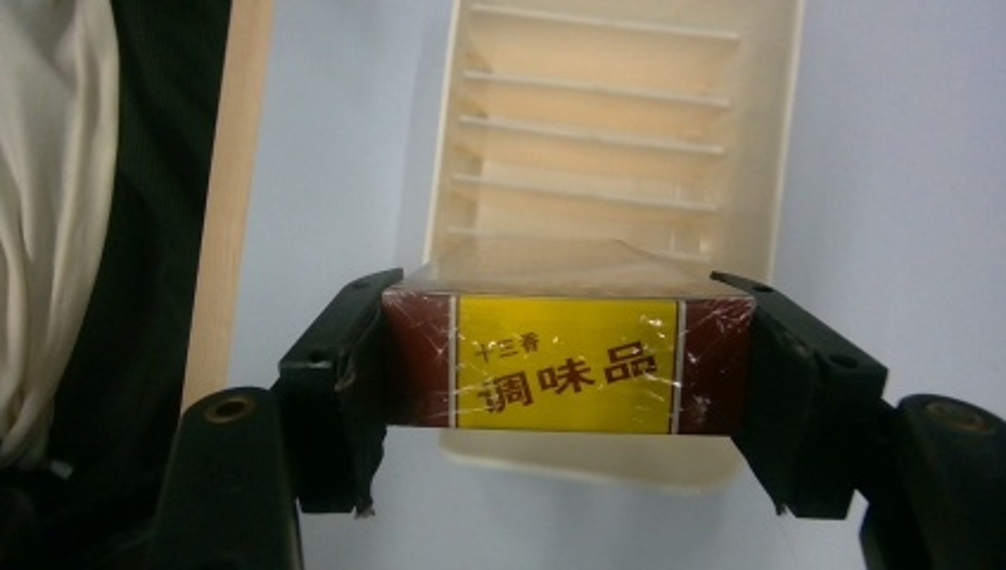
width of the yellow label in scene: 0.021 m
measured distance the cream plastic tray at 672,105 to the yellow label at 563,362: 0.203 m
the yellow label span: 0.034 m
